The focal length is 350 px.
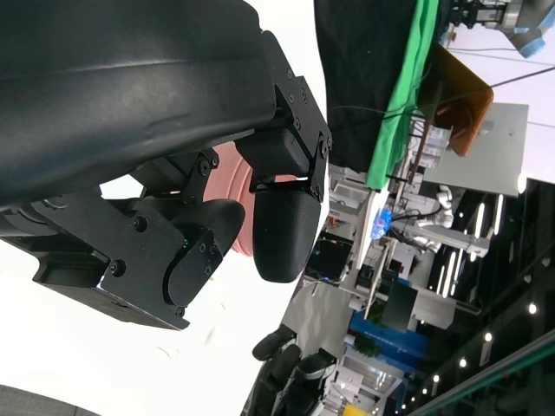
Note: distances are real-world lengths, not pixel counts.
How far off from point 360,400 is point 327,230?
379.6 centimetres

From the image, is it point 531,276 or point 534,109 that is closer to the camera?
point 534,109

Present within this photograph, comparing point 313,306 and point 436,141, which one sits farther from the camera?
point 313,306

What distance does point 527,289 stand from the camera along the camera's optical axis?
4390mm

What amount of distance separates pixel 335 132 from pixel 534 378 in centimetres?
415.1

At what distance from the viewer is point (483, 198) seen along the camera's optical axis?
5.33 m

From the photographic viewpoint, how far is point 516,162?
1.41 m

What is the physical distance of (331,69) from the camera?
897mm

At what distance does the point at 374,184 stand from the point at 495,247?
17.060ft

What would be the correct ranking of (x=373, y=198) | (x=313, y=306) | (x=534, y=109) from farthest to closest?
1. (x=313, y=306)
2. (x=534, y=109)
3. (x=373, y=198)

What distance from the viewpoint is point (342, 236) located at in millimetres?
3344

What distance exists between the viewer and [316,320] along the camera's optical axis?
180.60 inches

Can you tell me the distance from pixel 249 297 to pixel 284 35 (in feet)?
1.27

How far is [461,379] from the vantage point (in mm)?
5021

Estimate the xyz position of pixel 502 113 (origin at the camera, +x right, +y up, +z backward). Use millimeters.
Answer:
(1007, 436, -1557)

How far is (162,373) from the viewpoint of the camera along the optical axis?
0.38 meters

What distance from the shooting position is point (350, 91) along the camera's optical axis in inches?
37.07

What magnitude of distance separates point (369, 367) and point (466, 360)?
1452 millimetres

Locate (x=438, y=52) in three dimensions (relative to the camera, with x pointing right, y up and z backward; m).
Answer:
(0.538, 0.539, -1.176)

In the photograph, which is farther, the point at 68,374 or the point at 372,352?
the point at 372,352

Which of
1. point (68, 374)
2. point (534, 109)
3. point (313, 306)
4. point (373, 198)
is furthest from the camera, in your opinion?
point (313, 306)

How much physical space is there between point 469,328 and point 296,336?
614.9cm

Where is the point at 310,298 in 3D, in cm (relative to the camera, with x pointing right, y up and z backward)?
(33.0, -104.8, -398.3)
